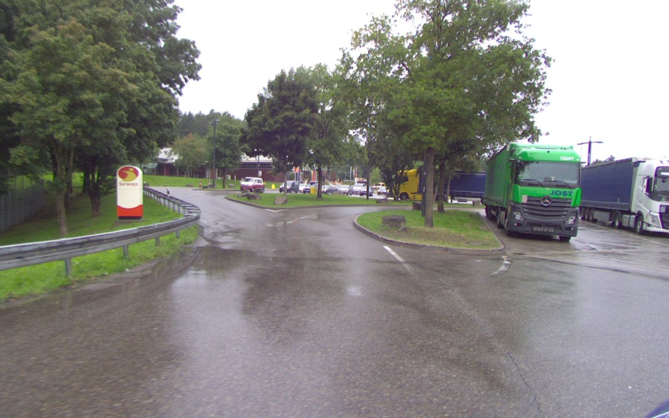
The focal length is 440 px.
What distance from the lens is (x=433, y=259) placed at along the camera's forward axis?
11.2 meters

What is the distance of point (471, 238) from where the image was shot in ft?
51.0

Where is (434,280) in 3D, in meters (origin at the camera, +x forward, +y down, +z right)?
(8.52, 1.28, 1.85)

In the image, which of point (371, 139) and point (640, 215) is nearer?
point (640, 215)

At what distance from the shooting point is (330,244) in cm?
1320

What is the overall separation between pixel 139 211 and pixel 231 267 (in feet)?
56.6

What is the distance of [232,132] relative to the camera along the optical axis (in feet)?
213

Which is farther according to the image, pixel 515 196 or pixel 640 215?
pixel 640 215

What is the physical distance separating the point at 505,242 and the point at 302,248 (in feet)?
25.2

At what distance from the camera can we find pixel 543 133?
1755 centimetres

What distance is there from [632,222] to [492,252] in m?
17.8

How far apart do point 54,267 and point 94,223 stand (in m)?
16.1

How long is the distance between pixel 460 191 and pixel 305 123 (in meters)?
28.1

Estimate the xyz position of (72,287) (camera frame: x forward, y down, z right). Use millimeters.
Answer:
(6794, 1225, -4230)

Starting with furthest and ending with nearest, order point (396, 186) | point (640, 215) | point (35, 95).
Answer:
point (396, 186)
point (640, 215)
point (35, 95)

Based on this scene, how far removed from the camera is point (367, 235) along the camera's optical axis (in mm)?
15990

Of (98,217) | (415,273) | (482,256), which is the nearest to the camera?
(415,273)

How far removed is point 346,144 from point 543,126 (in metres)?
28.2

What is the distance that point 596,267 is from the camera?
1103 cm

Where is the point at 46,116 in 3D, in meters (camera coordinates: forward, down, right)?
(16.63, -3.55, -11.46)

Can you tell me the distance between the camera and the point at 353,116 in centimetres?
1720

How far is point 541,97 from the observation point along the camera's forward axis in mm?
18060

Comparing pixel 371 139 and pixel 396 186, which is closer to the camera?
pixel 371 139
